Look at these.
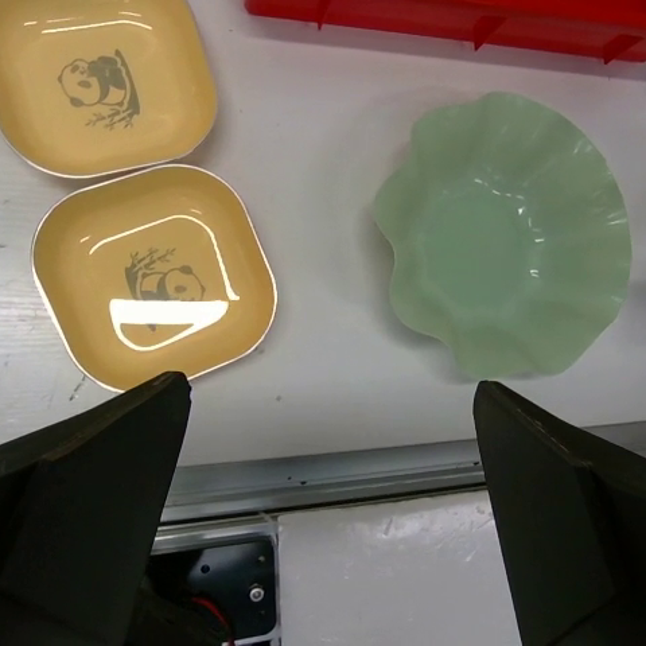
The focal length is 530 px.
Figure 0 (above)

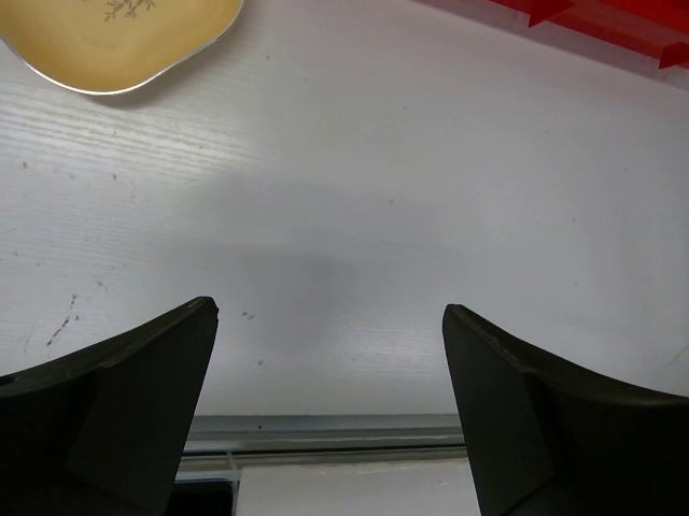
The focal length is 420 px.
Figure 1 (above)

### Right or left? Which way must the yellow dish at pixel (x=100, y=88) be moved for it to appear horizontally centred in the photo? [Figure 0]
right

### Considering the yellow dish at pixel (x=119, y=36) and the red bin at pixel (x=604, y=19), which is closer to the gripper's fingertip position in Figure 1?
yellow dish

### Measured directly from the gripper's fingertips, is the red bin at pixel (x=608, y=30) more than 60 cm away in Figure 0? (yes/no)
no

